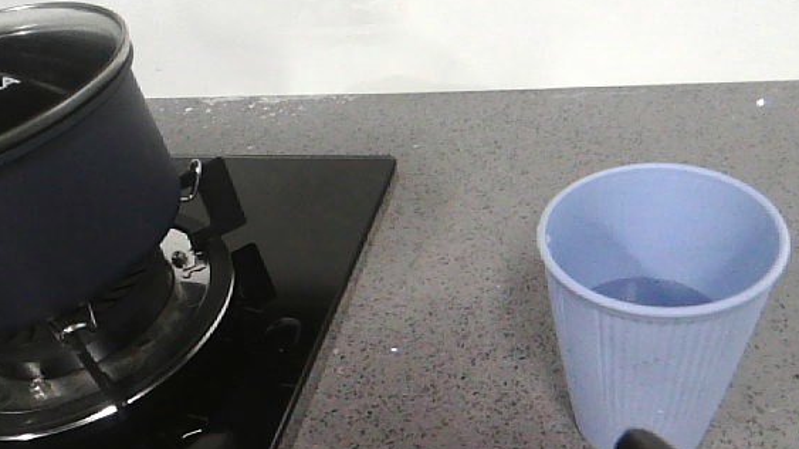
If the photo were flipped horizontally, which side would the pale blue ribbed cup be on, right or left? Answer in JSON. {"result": "left"}
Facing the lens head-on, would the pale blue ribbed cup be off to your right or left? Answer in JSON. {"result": "left"}
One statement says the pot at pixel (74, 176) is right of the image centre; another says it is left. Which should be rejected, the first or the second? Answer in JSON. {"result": "the first"}
